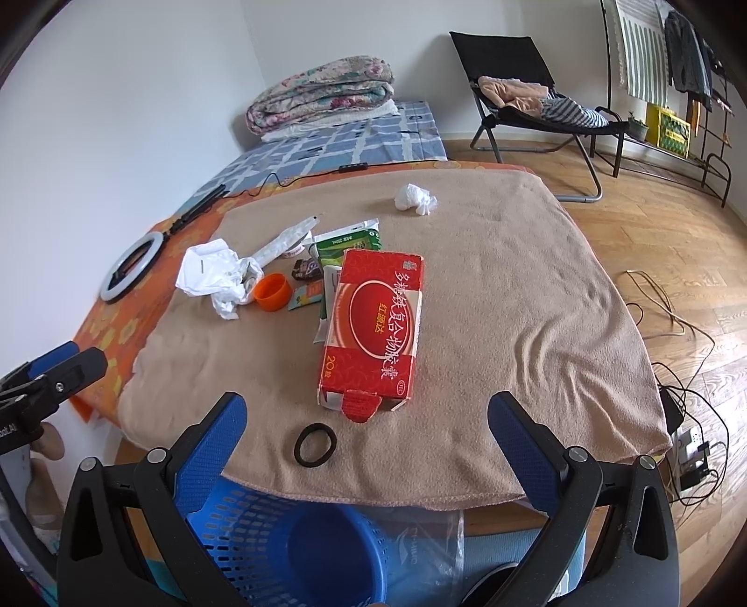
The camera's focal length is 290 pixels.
- I'm curious how wide the red box is. Report lengths in m. Roughly is fine. Number only.
= 0.07
- Tell me the actual length of the red box. Report lengths in m. Roughly is fine. Number only.
= 0.15
- Any idea how far the tan blanket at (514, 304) is from the red box at (374, 322) (m)? Roughly is fine. Number only.
= 0.15
